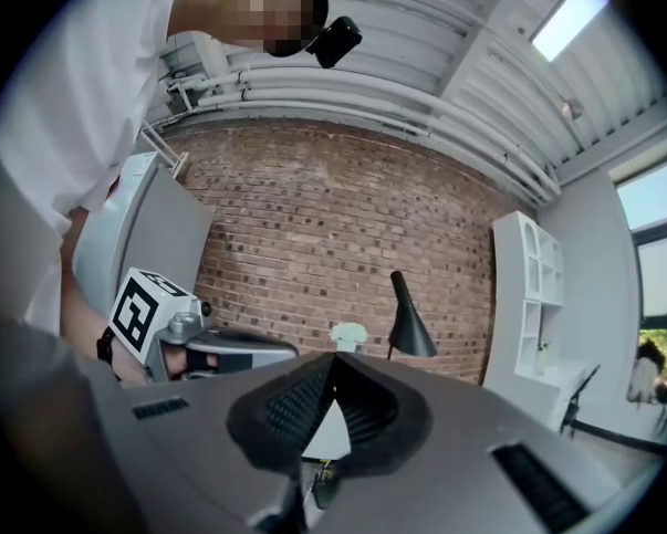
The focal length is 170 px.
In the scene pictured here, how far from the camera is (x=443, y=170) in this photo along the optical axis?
1184 millimetres

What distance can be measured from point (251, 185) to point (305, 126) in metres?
0.705

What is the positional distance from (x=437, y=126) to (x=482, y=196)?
0.777 metres

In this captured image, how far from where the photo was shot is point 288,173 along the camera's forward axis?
3.465 feet

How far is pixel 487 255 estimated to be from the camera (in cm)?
108.4

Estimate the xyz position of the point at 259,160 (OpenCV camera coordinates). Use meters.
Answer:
(-0.553, -0.785, 1.060)

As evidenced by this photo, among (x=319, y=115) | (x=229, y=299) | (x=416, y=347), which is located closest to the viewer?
(x=416, y=347)

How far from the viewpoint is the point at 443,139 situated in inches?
42.04

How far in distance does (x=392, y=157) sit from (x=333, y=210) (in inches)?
27.84

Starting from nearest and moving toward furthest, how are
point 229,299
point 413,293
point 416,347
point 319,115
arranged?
point 416,347 < point 229,299 < point 413,293 < point 319,115

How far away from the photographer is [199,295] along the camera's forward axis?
0.890 metres

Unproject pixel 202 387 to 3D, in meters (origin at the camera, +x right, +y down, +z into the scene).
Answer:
(-0.052, 0.048, 0.048)

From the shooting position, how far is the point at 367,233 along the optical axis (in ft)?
3.365

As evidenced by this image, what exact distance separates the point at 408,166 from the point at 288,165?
0.936 m

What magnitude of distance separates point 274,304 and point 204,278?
502 millimetres

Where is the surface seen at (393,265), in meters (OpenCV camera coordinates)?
(0.373, -0.006, 1.006)

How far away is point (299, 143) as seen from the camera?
3.636 ft

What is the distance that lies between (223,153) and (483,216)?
2279 millimetres

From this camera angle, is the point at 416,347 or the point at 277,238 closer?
the point at 416,347

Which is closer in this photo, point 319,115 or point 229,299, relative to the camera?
point 229,299

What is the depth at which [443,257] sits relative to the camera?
3.427ft

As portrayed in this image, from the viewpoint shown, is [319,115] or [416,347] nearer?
[416,347]

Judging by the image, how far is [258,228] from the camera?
98.1 centimetres
